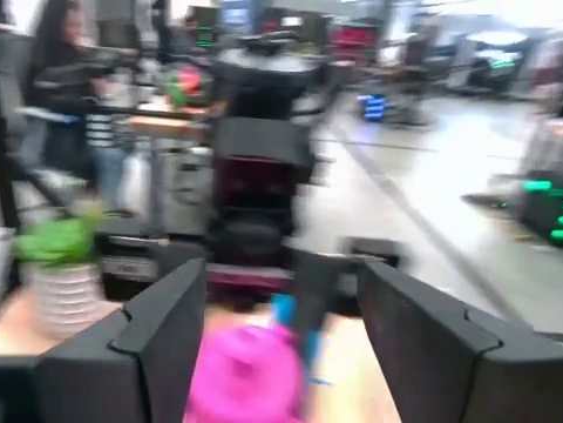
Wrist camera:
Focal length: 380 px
Question: How far off is point 562,268 from whoever took this picture? I need it in cm.
Answer: 280.9 cm.

Question: Checking: how far is point 157,95 from my camera right now? I need it in cm.
Answer: 209.0 cm.

Question: What's the as-the-crow-flies distance from point 157,95 to point 421,19? I need it in cm.
Answer: 491.4 cm.

